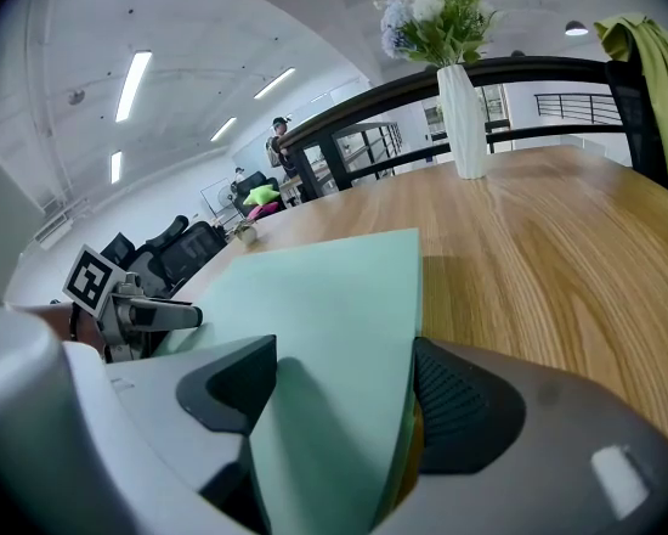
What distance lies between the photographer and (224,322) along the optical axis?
0.139 meters

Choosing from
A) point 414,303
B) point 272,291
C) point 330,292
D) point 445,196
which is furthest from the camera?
point 445,196

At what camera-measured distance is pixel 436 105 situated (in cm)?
439.5

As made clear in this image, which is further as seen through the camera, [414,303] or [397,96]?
[397,96]

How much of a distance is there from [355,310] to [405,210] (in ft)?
0.803

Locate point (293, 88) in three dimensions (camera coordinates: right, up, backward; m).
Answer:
(-1.183, 4.722, -3.553)

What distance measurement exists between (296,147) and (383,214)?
514mm

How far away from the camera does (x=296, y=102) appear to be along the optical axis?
383.8 cm

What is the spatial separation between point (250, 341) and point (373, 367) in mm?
59

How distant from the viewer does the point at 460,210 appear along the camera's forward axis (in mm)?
221

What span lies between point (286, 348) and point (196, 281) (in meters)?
0.561

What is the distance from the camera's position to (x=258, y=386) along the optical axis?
7.4 cm

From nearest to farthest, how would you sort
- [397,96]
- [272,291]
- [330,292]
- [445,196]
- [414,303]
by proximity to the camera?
1. [414,303]
2. [330,292]
3. [272,291]
4. [445,196]
5. [397,96]

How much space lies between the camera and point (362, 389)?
0.076 metres

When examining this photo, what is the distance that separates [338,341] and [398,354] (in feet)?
0.111

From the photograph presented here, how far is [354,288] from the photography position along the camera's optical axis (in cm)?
11.7

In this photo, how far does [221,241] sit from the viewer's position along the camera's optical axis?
1.266 metres

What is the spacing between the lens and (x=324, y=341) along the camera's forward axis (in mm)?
102

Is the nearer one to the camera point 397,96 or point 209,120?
point 397,96

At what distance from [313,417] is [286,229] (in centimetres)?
47.3

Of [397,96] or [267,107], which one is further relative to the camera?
[267,107]

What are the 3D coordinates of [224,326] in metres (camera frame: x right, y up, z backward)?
(-0.089, -0.049, -0.137)

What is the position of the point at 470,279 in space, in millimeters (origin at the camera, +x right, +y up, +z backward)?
(123, -13, -141)
